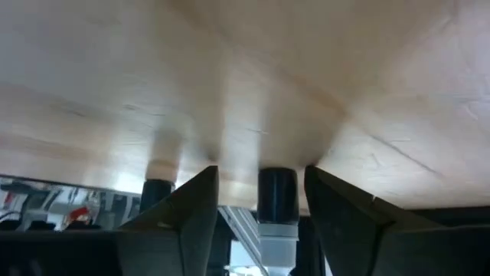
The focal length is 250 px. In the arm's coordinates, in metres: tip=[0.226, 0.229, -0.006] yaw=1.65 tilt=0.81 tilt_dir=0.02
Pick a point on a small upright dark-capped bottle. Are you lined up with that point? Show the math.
Small upright dark-capped bottle: pixel (276, 201)
Spot straight below the gripper: (268, 179)
Offset right in the image ~ 0.004 m
Offset up in the image ~ -0.002 m
Image right, in the arm's axes = (cos(yaw), sin(yaw)) = (cos(1.65), sin(1.65)) = (-0.079, 0.997)
Image up, in the arm's axes = (-sin(yaw), cos(yaw)) = (-0.997, -0.079)
Move = offset right * image right + offset up * image up = 0.004 * (-0.079, 0.997) + (-0.002) * (-0.997, -0.079) = (0.002, 0.004) m
Target = tip + move = (0.226, 0.229) + (0.002, 0.004) = (0.228, 0.233) m
Length of the move = sqrt(0.002**2 + 0.004**2) = 0.004 m
Lined up (within 0.02 m)? 0.004 < 0.02, so yes
